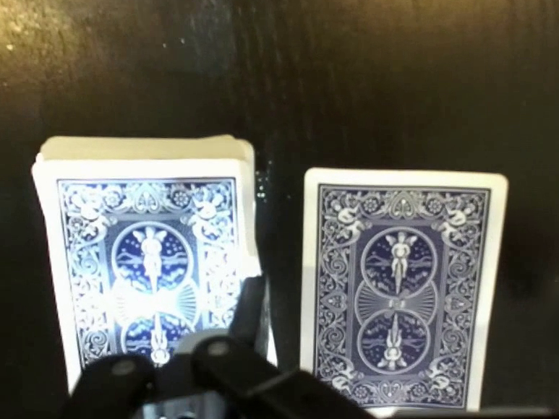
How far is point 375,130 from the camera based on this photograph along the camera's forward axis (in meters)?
0.164

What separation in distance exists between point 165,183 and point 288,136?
0.040 m

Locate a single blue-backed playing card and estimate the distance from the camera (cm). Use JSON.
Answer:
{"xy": [402, 293], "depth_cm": 17.5}

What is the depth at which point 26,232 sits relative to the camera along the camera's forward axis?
7.11 inches

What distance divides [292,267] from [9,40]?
0.111m

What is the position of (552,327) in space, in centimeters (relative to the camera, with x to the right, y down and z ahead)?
(8.2, 3.5, 15.2)

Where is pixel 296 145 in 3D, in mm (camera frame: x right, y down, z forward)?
(6, -20, 167)

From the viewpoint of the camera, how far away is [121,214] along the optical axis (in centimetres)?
16.7

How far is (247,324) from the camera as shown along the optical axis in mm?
126

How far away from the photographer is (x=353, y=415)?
0.278ft

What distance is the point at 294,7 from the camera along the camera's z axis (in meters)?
0.158

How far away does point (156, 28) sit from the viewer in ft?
0.534

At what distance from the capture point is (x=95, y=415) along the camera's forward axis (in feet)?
0.307

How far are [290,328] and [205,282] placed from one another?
34 millimetres
